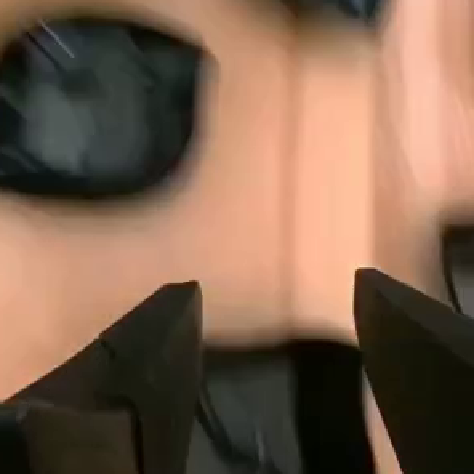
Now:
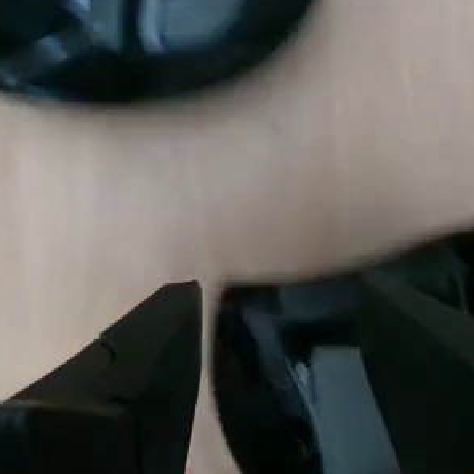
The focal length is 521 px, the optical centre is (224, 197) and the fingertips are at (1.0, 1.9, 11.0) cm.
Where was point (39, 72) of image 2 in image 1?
[16, 172]
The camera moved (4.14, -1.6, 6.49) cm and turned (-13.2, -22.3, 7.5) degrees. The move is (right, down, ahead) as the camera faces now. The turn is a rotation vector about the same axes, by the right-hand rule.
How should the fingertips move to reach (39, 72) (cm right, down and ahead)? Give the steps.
Match in image 1: (16, 172)
Lens distortion: small
Corrected for the turn = (16, 172) rotated by (13.2, 22.3, -7.5) degrees = (217, 67)
Shift in x = 217 − 39 = 178 px
Pixels from centre = 217 − 224 = -7 px
Depth = (focal length × move right − pixels from centre × move ahead) ÷ shift = (521 × 4.14 − (-7) × 6.49) ÷ 178 = (2156.94 − (-45.43)) ÷ 178 = 2202.37 ÷ 178 = 12.4 cm
Right of the camera = (x − centre x) × depth ÷ focal length = (39 − 224) × 12.4 ÷ 521 = -4.4 cm
Down from the camera = (y − centre y) × depth ÷ focal length = (72 − 197) × 12.4 ÷ 521 = -3.0 cm
Offset = (right, down, depth) − fingertips = (-4.4, -3.0, 12.4) − (1.0, 1.9, 11.0) = (-5.4, -4.9, 1.4) cm
If I closed now, would that point be between the fingertips? no
